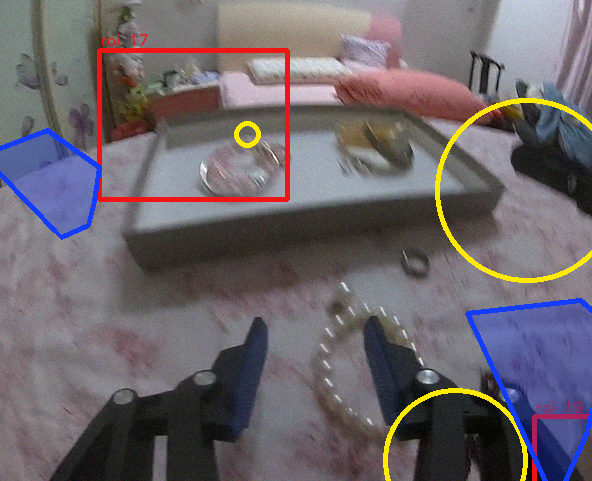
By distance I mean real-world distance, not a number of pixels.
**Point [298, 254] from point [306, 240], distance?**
1.1 cm.

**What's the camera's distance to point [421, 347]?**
14.3 cm.

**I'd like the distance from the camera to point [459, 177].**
28.1 cm.

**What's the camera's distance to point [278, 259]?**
18.8 cm.

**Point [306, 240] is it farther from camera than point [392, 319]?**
Yes.

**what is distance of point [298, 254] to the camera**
19.2 cm.

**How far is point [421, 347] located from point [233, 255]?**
13.3 cm.

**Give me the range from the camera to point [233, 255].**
18.8 cm.

